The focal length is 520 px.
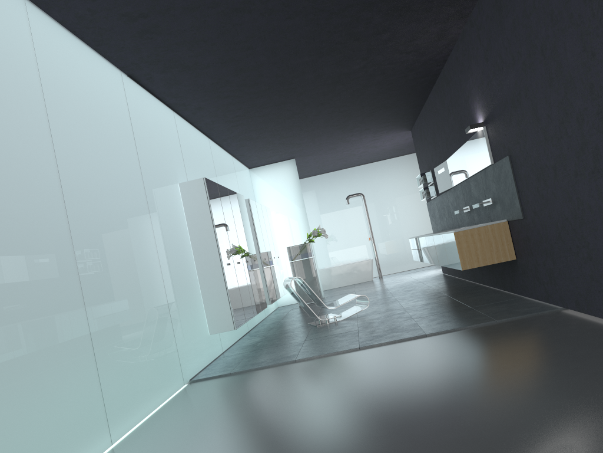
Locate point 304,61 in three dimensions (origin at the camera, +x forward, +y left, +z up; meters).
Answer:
(7.17, -0.04, 2.43)

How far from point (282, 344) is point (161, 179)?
9.40 ft

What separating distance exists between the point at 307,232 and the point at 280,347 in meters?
6.79

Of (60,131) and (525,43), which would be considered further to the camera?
(525,43)

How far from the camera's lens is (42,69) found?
4.41 metres

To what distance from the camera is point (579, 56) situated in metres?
4.29

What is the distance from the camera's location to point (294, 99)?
880 centimetres

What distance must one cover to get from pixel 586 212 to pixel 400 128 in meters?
8.59

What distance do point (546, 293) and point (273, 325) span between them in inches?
208

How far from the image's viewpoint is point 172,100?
7606 mm

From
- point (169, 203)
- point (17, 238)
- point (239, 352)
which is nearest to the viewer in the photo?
point (17, 238)

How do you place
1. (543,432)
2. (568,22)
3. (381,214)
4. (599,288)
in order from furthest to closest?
(381,214), (599,288), (568,22), (543,432)

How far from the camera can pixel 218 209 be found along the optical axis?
7.89 metres

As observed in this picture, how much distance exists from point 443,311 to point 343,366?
2550 mm

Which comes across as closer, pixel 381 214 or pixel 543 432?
pixel 543 432

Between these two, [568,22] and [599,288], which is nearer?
[568,22]

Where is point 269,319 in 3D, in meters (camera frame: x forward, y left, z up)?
(11.18, 0.67, -1.75)

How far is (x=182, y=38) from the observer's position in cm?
574

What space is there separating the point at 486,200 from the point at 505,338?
3305 mm

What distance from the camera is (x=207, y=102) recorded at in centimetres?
801

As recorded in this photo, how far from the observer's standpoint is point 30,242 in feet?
12.3

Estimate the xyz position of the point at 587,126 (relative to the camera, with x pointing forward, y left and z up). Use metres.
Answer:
(4.39, -2.41, 0.94)

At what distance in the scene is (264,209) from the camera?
12.4 metres
